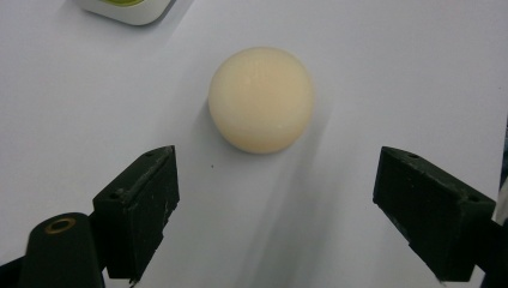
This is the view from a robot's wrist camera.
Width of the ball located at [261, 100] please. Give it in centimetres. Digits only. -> 6.4
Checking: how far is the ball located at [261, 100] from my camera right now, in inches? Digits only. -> 5.8
